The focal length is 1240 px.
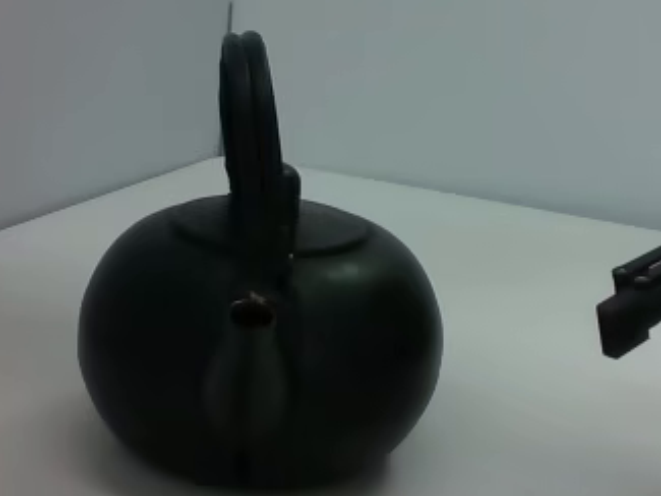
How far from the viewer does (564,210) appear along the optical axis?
86.4cm

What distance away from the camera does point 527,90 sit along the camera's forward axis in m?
0.851

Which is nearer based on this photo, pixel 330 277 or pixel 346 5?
pixel 330 277

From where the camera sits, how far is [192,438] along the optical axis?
41.1 cm

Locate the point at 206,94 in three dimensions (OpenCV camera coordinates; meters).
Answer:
(-0.091, -0.112, 0.899)

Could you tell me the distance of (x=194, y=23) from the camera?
85.8 centimetres

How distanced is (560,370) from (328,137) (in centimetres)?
38.1

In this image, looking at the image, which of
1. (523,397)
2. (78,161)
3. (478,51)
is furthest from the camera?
(478,51)

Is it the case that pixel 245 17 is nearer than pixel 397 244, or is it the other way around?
pixel 397 244

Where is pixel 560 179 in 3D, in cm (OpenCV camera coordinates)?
(15.9, -4.7, 86.0)

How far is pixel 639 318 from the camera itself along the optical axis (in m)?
0.397

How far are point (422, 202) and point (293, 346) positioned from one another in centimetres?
46.8

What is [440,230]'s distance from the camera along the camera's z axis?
0.786m

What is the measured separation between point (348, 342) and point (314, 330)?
14 millimetres

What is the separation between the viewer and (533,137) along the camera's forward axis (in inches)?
33.79

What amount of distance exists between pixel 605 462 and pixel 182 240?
0.187 meters

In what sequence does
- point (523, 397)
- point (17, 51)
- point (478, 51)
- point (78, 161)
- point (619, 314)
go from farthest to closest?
point (478, 51) > point (78, 161) > point (17, 51) > point (523, 397) > point (619, 314)

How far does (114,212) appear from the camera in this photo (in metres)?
0.766

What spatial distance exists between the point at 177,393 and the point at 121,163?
428mm

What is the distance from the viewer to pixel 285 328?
1.313 ft

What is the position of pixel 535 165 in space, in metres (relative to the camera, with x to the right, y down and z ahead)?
(0.143, -0.058, 0.864)

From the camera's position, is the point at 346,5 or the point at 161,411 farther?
the point at 346,5
